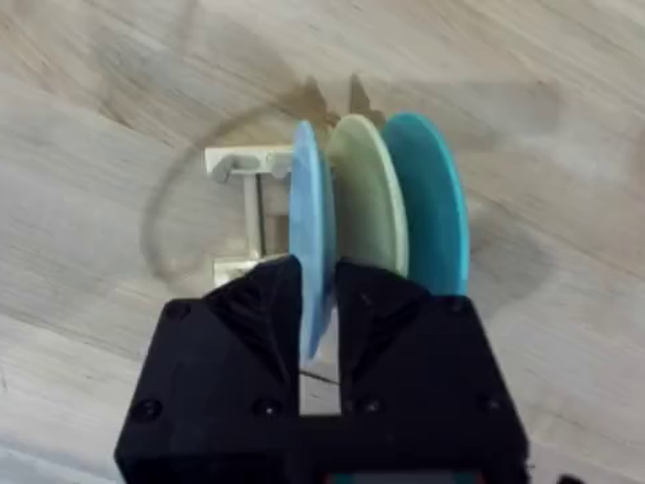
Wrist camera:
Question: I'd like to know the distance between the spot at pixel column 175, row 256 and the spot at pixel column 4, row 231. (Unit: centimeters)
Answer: 9.9 centimetres

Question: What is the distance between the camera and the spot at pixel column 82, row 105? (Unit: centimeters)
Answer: 27.5 centimetres

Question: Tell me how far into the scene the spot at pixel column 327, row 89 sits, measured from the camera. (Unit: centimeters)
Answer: 28.8 centimetres

